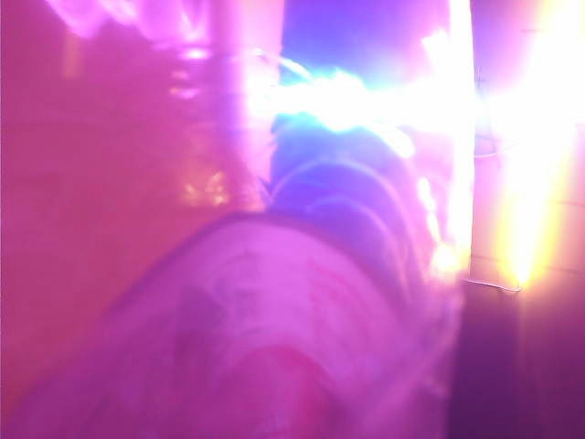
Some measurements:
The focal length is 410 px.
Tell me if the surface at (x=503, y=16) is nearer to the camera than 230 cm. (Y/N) Y
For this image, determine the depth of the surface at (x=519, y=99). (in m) Depth: 1.336 m.
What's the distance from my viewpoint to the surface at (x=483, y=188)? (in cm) Maybe 142.1 cm.
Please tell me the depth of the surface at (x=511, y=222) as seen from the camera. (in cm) Depth: 140.2 cm.
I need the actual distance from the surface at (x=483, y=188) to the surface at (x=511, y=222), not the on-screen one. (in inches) Roughly 5.6 in.
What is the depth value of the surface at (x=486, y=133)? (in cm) 139.3 cm.
